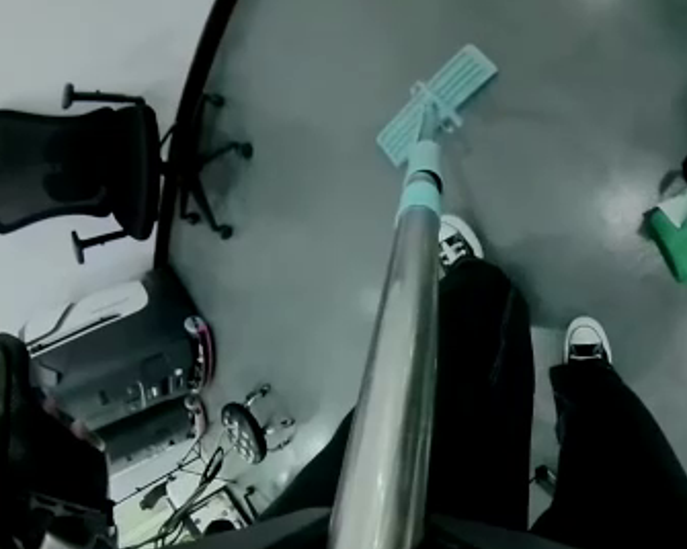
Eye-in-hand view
### Tell me the distance from the viewpoint to the spot at pixel column 255, row 265.
1. 71.6 cm
2. 100.6 cm
3. 141.5 cm
4. 198.9 cm
3

### Depth comparison between the spot at pixel column 224, row 377 and the spot at pixel column 357, row 240: which is farther?
1. the spot at pixel column 224, row 377
2. the spot at pixel column 357, row 240
1

### Give the 3D distance separating the spot at pixel column 224, row 377 and the spot at pixel column 197, row 394.
1. 90.7 cm
2. 142.2 cm
3. 36.9 cm
4. 57.8 cm
4

### Is the spot at pixel column 642, row 171 more remote from the camera than the spot at pixel column 325, row 371?
1. No
2. Yes
1

